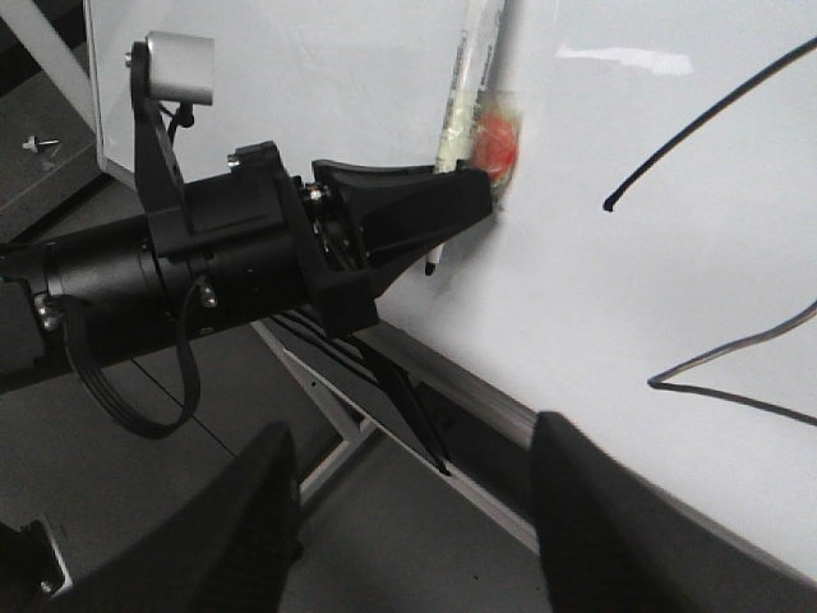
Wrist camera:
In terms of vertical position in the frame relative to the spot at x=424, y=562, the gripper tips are further up.
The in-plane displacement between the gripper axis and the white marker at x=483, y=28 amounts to 3.0 cm right and 8.2 cm up.
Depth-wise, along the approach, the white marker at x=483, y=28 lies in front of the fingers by 17.8 cm.
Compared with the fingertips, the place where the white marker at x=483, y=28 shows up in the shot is higher.
